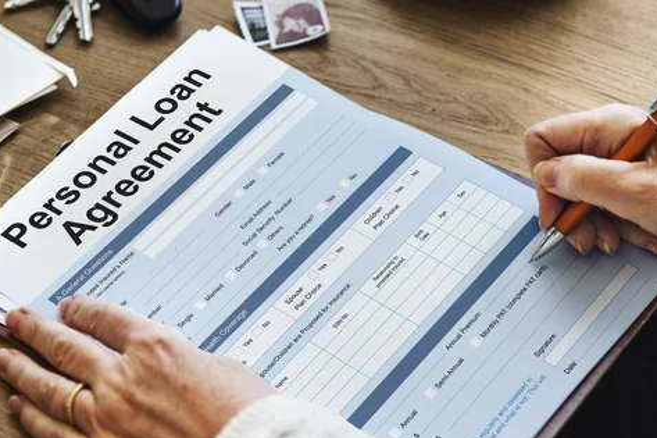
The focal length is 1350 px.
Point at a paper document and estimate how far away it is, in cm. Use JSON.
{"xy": [318, 256], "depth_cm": 62.3}
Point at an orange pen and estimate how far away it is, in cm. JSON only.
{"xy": [649, 128], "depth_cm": 60.8}
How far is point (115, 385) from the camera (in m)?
0.580
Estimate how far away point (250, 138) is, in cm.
65.6
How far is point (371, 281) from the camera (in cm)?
61.7
